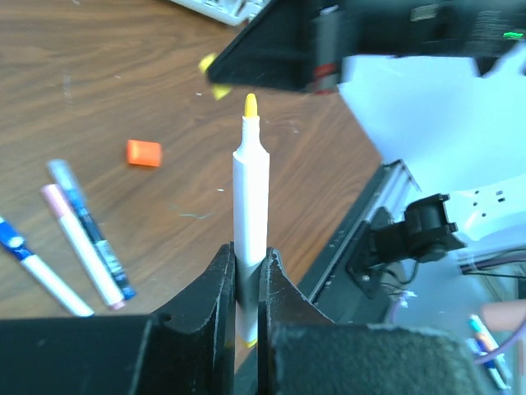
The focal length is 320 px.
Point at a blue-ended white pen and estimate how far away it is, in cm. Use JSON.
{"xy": [11, 240], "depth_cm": 24.2}
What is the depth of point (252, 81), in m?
0.234
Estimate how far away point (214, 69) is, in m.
0.236
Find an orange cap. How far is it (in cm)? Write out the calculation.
Pixel: (143, 152)
Edges: (143, 164), (145, 141)
Apparent span = √((145 - 143)² + (164 - 141)²) = 23 px
Actual span ≈ 2.5 cm
Depth = focal length · actual span / apparent span = 320 · 2.5 / 23 = 34.8 cm
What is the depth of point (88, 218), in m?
0.285
